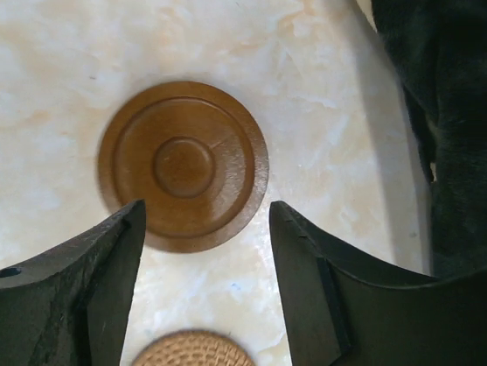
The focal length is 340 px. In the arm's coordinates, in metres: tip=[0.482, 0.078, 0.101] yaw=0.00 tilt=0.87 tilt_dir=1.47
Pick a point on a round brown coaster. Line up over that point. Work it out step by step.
Round brown coaster: at (185, 348)
Where the gripper would land: (195, 188)
Error right in the image ≈ -0.006 m
Error up in the image ≈ -0.110 m
Image right, in the arm's axes = (cos(yaw), sin(yaw)) = (cos(0.00), sin(0.00)) = (1.000, 0.000)
Image up, in the arm's axes = (-sin(yaw), cos(yaw)) = (0.000, 1.000)
Move = error right * image right + error up * image up = -0.006 * (1.000, 0.000) + (-0.110) * (0.000, 1.000) = (-0.006, -0.110) m
Goal = tip + move = (0.482, 0.078) + (-0.006, -0.110) = (0.476, -0.032) m
Distance to move = sqrt((-0.006)^2 + (-0.110)^2) = 0.110 m
Lined up before moving (within 0.02 m)? 0.110 >= 0.02, so no
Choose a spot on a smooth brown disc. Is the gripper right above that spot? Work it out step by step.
Smooth brown disc: at (184, 149)
Where the gripper would land: (195, 188)
Error right in the image ≈ -0.007 m
Error up in the image ≈ 0.026 m
Image right, in the arm's axes = (cos(yaw), sin(yaw)) = (cos(0.00), sin(0.00)) = (1.000, 0.000)
Image up, in the arm's axes = (-sin(yaw), cos(yaw)) = (0.000, 1.000)
Move = error right * image right + error up * image up = -0.007 * (1.000, 0.000) + 0.026 * (0.000, 1.000) = (-0.007, 0.026) m
Goal = tip + move = (0.482, 0.078) + (-0.007, 0.026) = (0.475, 0.104) m
Distance to move = sqrt((-0.007)^2 + 0.026^2) = 0.027 m
Lined up (within 0.02 m)? 0.027 >= 0.02, so no
